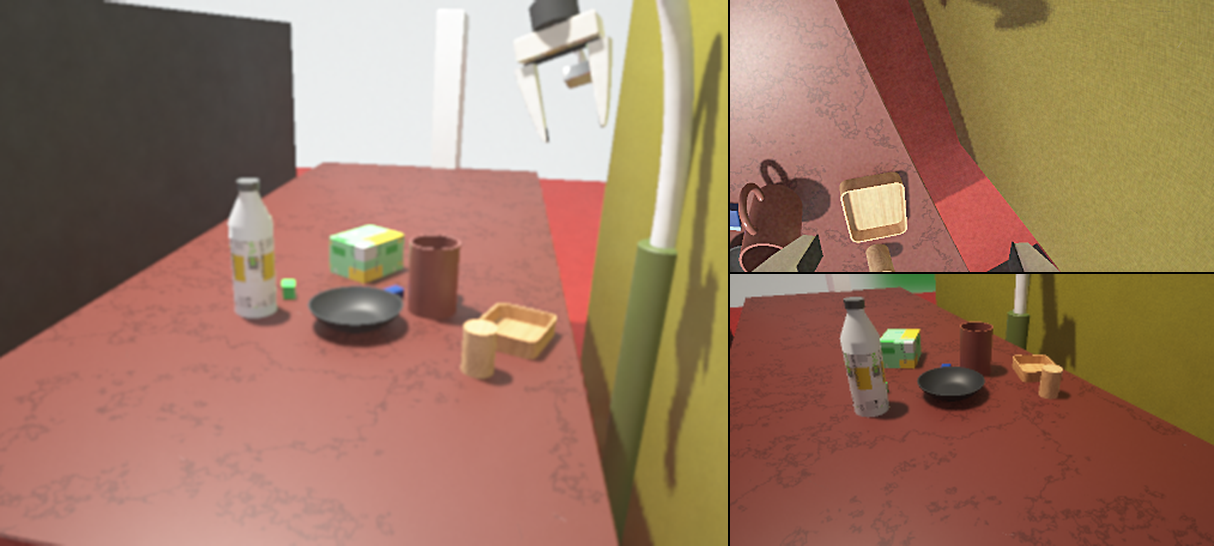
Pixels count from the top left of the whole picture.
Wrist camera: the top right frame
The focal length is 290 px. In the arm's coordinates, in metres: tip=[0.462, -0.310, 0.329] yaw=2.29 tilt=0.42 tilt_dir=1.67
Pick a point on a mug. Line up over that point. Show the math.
Mug: pixel (768, 222)
Spot straight below the gripper: (857, 76)
Error right in the picture ≈ -0.127 m
Error up in the picture ≈ -0.127 m
Picture right, in the arm's axes = (cos(yaw), sin(yaw)) = (cos(2.29), sin(2.29)) = (-0.659, 0.752)
Picture up, in the arm's axes = (-sin(yaw), cos(yaw)) = (-0.752, -0.659)
Move = error right × picture right + error up × picture up = -0.127 × (-0.659, 0.752) + (-0.127) × (-0.752, -0.659) = (0.179, -0.012) m
New position = tip + move = (0.462, -0.310) + (0.179, -0.012) = (0.641, -0.322) m
Distance to move = √(0.179² + (-0.012)²) = 0.179 m
Already lined up (within 0.02 m)? 0.179 ≥ 0.02, so no
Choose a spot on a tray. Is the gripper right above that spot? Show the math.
Tray: pixel (874, 206)
Spot straight below the gripper: (857, 76)
Error right in the picture ≈ 0.001 m
Error up in the picture ≈ -0.192 m
Picture right, in the arm's axes = (cos(yaw), sin(yaw)) = (cos(2.29), sin(2.29)) = (-0.659, 0.752)
Picture up, in the arm's axes = (-sin(yaw), cos(yaw)) = (-0.752, -0.659)
Move = error right × picture right + error up × picture up = 0.001 × (-0.659, 0.752) + (-0.192) × (-0.752, -0.659) = (0.144, 0.127) m
New position = tip + move = (0.462, -0.310) + (0.144, 0.127) = (0.606, -0.183) m
Distance to move = √(0.144² + 0.127²) = 0.192 m
Lined up (within 0.02 m)? 0.192 ≥ 0.02, so no
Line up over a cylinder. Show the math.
Cylinder: pixel (880, 265)
Spot straight below the gripper: (857, 76)
Error right in the picture ≈ -0.009 m (measured parallel to the ground, though from here the point appears right of the landing spot)
Error up in the picture ≈ -0.277 m
Picture right, in the arm's axes = (cos(yaw), sin(yaw)) = (cos(2.29), sin(2.29)) = (-0.659, 0.752)
Picture up, in the arm's axes = (-sin(yaw), cos(yaw)) = (-0.752, -0.659)
Move = error right × picture right + error up × picture up = -0.009 × (-0.659, 0.752) + (-0.277) × (-0.752, -0.659) = (0.214, 0.176) m
New position = tip + move = (0.462, -0.310) + (0.214, 0.176) = (0.676, -0.134) m
Distance to move = √(0.214² + 0.176²) = 0.277 m
Already lined up (within 0.02 m)? 0.277 ≥ 0.02, so no
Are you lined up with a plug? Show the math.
Plug: pixel (733, 216)
Spot straight below the gripper: (857, 76)
Error right in the picture ≈ -0.203 m
Error up in the picture ≈ -0.156 m
Picture right, in the arm's axes = (cos(yaw), sin(yaw)) = (cos(2.29), sin(2.29)) = (-0.659, 0.752)
Picture up, in the arm's axes = (-sin(yaw), cos(yaw)) = (-0.752, -0.659)
Move = error right × picture right + error up × picture up = -0.203 × (-0.659, 0.752) + (-0.156) × (-0.752, -0.659) = (0.251, -0.050) m
New position = tip + move = (0.462, -0.310) + (0.251, -0.050) = (0.713, -0.360) m
Distance to move = √(0.251² + (-0.050)²) = 0.256 m
Lined up (within 0.02 m)? 0.256 ≥ 0.02, so no
